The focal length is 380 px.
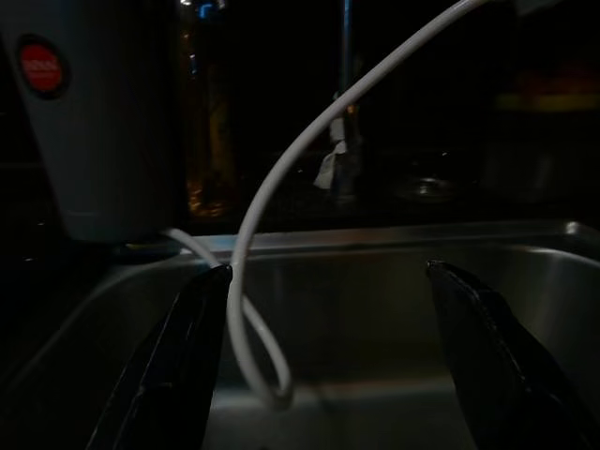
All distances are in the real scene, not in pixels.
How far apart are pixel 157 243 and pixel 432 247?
295 millimetres

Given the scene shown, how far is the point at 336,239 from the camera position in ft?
1.362

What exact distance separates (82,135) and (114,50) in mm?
80

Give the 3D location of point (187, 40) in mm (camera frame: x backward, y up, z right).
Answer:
(-373, 175, -110)

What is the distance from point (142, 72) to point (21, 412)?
280 millimetres

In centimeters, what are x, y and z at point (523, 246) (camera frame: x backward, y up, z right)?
(-40.3, -3.0, 24.0)

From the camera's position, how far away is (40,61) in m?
0.312

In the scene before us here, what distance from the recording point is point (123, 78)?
1.100 ft

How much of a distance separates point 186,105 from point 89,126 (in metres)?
0.095

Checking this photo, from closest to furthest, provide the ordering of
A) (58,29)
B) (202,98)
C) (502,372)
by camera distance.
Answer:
(502,372), (58,29), (202,98)

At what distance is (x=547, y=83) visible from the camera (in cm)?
42.2

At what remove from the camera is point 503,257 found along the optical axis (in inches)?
15.92

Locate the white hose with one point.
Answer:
[238,270]

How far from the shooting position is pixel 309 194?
1.566 ft

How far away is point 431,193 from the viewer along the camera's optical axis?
46.0cm

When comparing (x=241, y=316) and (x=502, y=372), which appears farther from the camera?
(x=241, y=316)

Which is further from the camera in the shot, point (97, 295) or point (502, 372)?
point (97, 295)

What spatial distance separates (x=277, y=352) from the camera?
335mm
